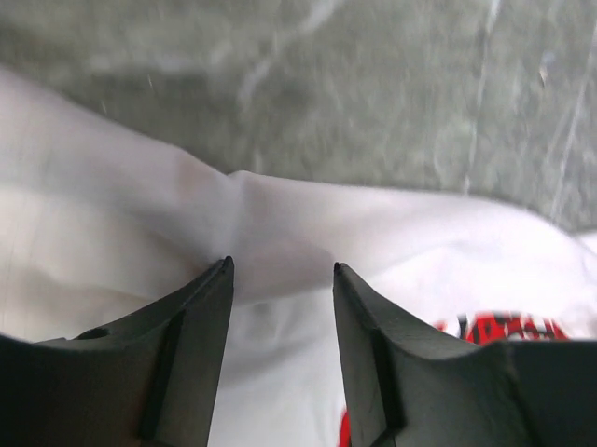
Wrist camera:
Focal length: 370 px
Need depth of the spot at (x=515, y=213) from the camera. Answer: The camera is 9.3 in from the spot at (x=515, y=213).
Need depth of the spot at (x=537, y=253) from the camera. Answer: The camera is 10.0 in from the spot at (x=537, y=253).
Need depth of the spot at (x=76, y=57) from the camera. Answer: The camera is 4.6 in from the spot at (x=76, y=57).
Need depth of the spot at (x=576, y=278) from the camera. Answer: The camera is 11.1 in from the spot at (x=576, y=278).
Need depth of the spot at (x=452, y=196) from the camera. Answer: The camera is 8.3 in from the spot at (x=452, y=196).
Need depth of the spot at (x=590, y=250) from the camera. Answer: The camera is 11.4 in from the spot at (x=590, y=250).
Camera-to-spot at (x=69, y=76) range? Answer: Its depth is about 4.7 in.
